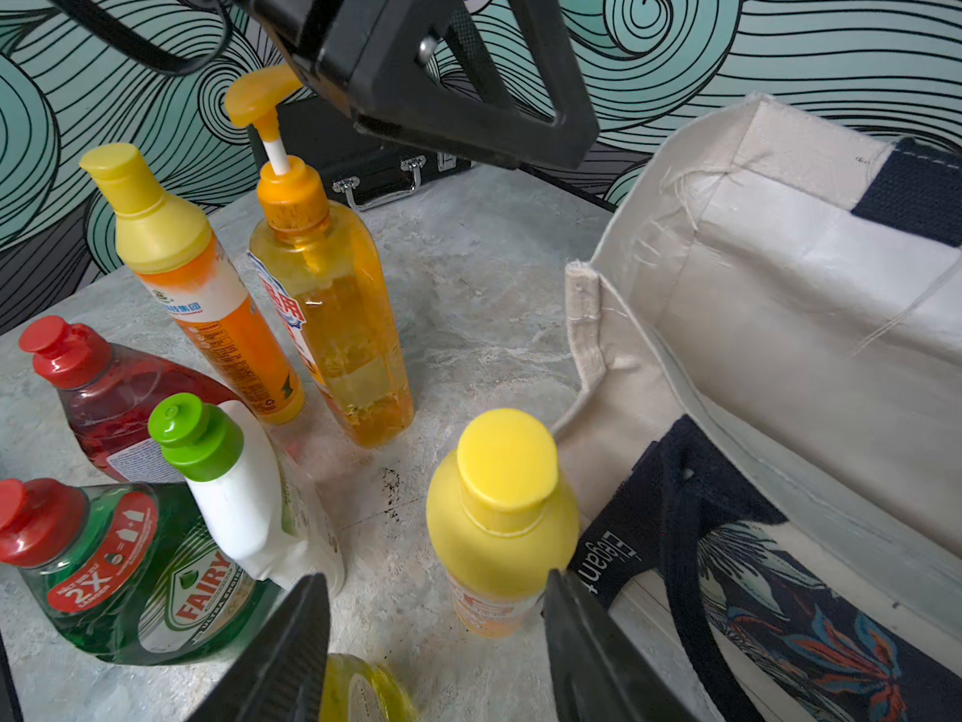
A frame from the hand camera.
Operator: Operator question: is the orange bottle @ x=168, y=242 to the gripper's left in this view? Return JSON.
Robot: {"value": true}
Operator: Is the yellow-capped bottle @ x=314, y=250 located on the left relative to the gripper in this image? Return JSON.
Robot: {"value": true}
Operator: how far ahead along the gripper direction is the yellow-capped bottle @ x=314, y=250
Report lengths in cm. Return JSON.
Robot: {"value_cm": 17.2}
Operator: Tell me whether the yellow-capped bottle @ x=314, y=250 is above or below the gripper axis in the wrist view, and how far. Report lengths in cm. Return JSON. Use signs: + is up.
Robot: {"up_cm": 3.7}
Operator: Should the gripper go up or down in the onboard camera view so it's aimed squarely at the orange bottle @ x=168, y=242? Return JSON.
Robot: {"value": "up"}
